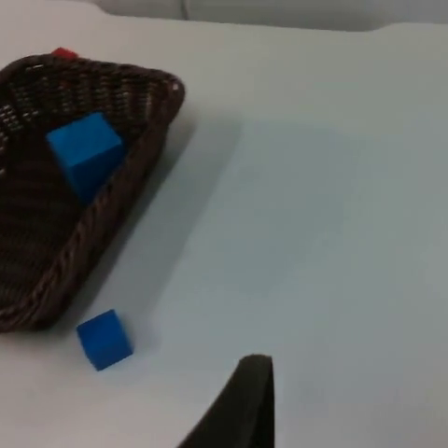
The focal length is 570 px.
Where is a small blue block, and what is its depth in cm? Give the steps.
Position in the image: (104, 339)
Edge pixels: (93, 317), (115, 362)
Size in the image = sqrt((115 - 93)^2 + (362 - 317)^2) = 50 px
True size: about 3.8 cm
Distance from the camera = focal length * true size / size in the image = 570 * 3.8 / 50 = 43.3 cm
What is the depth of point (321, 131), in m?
0.593
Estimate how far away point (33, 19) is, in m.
0.764
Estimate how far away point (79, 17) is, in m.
0.762
